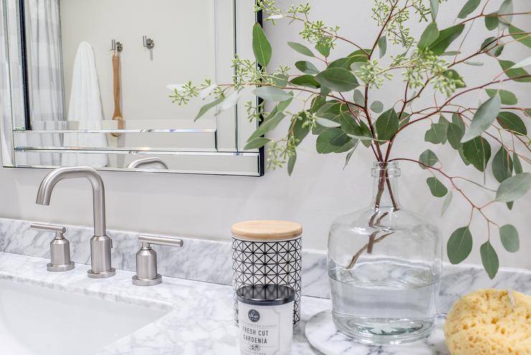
**Question:** How far from the camera would you say the glass vase is?
**Answer:** 1.05 metres.

**Question:** How far from the camera would you say the surface at 323,3 is?
**Answer:** 1.25 metres.

**Question:** How far from the camera would you say the geometric patterned candle jar at 267,257 is?
**Answer:** 1.12 metres.

**Question:** How far from the camera would you say the brushed nickel faucet is?
**Answer:** 1.40 metres.

